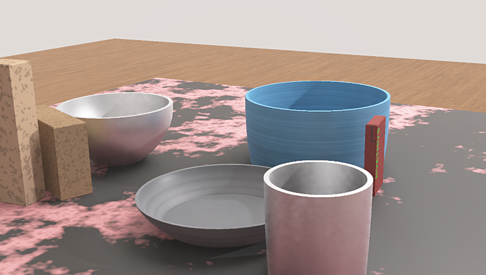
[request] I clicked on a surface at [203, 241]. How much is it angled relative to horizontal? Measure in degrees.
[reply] 45
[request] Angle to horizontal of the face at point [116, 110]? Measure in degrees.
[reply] 75
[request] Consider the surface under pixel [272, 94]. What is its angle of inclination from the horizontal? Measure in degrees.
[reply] 90
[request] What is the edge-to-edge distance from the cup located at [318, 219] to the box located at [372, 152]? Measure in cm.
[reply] 10
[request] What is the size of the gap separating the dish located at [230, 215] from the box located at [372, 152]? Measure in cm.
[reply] 5
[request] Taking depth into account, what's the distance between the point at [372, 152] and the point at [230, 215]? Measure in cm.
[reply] 12
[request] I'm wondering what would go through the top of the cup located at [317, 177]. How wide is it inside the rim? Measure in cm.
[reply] 6
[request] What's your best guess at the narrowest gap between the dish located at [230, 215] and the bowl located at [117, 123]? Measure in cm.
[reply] 7
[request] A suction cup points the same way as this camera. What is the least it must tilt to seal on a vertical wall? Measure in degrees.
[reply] 16
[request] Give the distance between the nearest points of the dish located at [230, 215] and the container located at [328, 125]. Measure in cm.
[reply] 3
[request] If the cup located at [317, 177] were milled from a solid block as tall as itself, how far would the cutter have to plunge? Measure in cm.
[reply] 6
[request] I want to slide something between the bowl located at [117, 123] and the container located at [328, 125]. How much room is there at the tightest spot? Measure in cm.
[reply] 7
